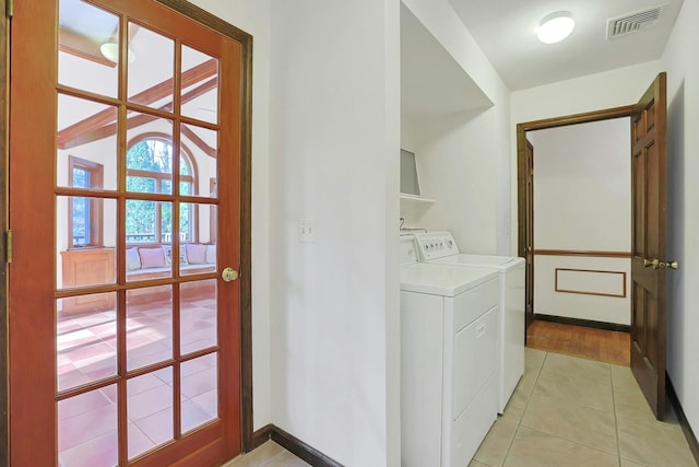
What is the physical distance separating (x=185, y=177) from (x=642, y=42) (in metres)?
3.14

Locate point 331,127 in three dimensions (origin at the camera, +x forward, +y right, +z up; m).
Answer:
(1.54, -0.08, 0.47)

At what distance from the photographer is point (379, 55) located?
138 cm

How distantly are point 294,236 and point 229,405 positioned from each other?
0.87 meters

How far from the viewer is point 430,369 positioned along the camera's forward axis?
4.92ft

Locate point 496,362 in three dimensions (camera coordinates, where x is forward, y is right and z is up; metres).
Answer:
(2.01, 0.86, -0.75)

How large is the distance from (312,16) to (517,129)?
244 centimetres

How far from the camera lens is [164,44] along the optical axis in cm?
143

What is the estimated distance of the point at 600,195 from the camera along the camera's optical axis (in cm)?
380

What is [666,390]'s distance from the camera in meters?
2.23

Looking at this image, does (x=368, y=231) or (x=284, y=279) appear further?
(x=284, y=279)

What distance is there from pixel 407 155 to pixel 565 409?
217 centimetres

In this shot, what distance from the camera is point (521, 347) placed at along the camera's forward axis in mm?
2510

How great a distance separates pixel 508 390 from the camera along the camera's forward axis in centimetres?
216

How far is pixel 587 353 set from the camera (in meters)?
3.07

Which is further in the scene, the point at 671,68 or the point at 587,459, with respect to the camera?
the point at 671,68

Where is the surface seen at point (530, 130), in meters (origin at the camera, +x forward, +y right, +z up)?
(3.26, 1.71, 0.97)

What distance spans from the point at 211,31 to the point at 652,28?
9.00 ft

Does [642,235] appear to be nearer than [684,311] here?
No

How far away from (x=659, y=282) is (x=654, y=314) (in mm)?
251

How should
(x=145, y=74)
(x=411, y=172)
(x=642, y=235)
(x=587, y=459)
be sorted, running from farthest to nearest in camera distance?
(x=411, y=172) → (x=642, y=235) → (x=587, y=459) → (x=145, y=74)

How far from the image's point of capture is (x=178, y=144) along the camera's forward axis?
1479 millimetres

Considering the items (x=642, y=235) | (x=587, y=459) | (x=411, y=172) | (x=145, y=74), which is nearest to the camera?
(x=145, y=74)
